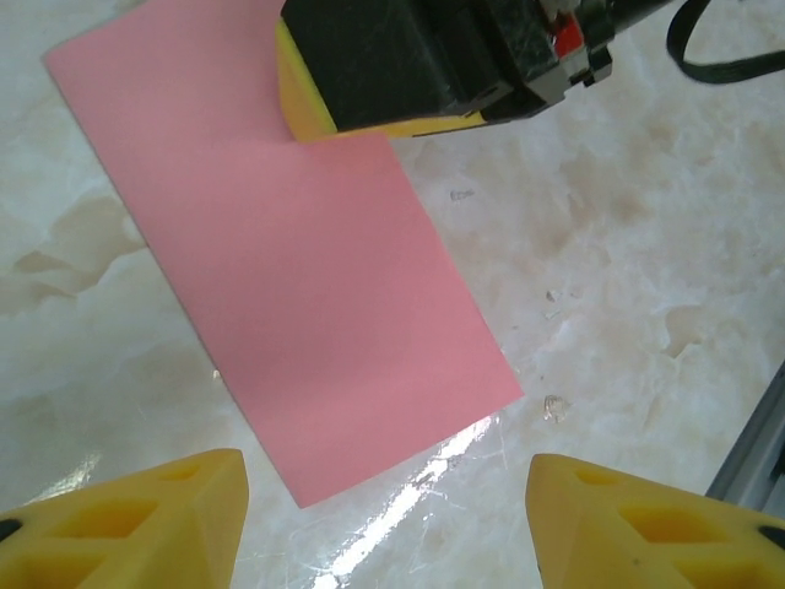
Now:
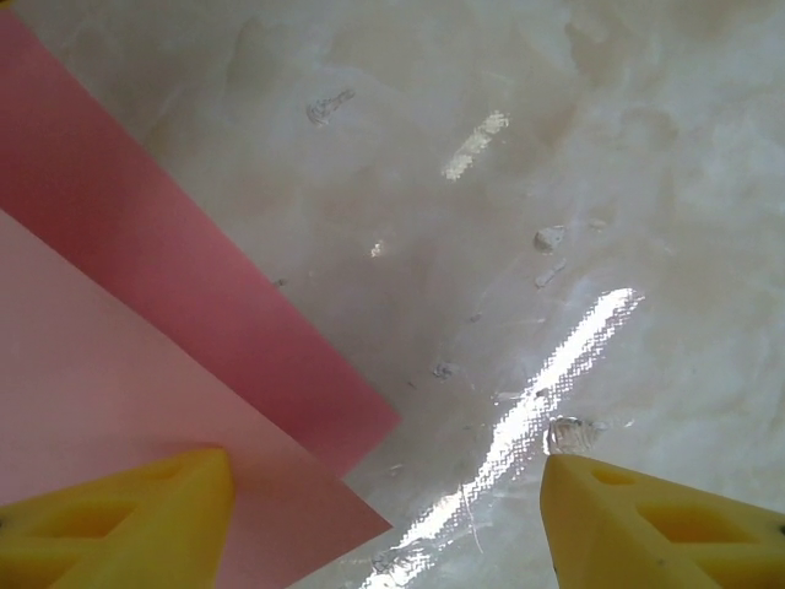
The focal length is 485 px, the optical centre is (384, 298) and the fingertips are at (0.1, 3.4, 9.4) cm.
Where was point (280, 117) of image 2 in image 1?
[437, 192]
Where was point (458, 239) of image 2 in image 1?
[512, 282]
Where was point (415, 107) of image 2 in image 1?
[499, 209]
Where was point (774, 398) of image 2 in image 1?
[646, 409]
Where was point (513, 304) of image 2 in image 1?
[533, 325]
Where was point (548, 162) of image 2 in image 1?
[556, 257]
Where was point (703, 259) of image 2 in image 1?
[618, 327]
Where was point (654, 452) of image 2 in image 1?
[594, 426]
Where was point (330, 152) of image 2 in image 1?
[458, 218]
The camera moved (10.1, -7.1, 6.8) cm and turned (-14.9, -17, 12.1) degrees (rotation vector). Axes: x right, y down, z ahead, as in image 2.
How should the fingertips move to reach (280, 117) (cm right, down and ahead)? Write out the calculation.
Match in image 1: (437, 192)
Lens distortion: small
Corrected for the turn = (437, 192) rotated by (14.9, 17, -12.1) degrees = (562, 6)
Shift in x = 562 − 280 = 282 px
Pixels from centre = 562 − 384 = 178 px
Depth = (focal length × move right − pixels from centre × move ahead) ÷ shift = (485 × 10.1 − 178 × 6.8) ÷ 282 = (4898.5 − 1210.4) ÷ 282 = 3688.1 ÷ 282 = 13.1 cm
Right of the camera = (x − centre x) × depth ÷ focal length = (280 − 384) × 13.1 ÷ 485 = -2.8 cm
Down from the camera = (y − centre y) × depth ÷ focal length = (117 − 298) × 13.1 ÷ 485 = -4.9 cm
From the fingertips = (right, down, depth) − fingertips = (-2.8, -4.9, 13.1) − (0.1, 3.4, 9.4) = (-2.9, -8.3, 3.7) cm
Between the fingers? no
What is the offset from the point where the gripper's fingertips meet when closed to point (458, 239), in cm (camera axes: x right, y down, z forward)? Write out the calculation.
Match in image 1: (512, 282)
Lens distortion: small
Corrected for the turn = (512, 282) rotated by (14.9, 17, -12.1) degrees = (674, 90)
Shift in x = 674 − 458 = 216 px
Pixels from centre = 674 − 384 = 290 px
Depth = (focal length × move right − pixels from centre × move ahead) ÷ shift = (485 × 10.1 − 290 × 6.8) ÷ 216 = (4898.5 − 1972) ÷ 216 = 2926.5 ÷ 216 = 13.5 cm
Right of the camera = (x − centre x) × depth ÷ focal length = (458 − 384) × 13.5 ÷ 485 = 2.1 cm
Down from the camera = (y − centre y) × depth ÷ focal length = (239 − 298) × 13.5 ÷ 485 = -1.6 cm
From the fingertips = (right, down, depth) − fingertips = (2.1, -1.6, 13.5) − (0.1, 3.4, 9.4) = (2.0, -5.0, 4.1) cm
Between the fingers? no
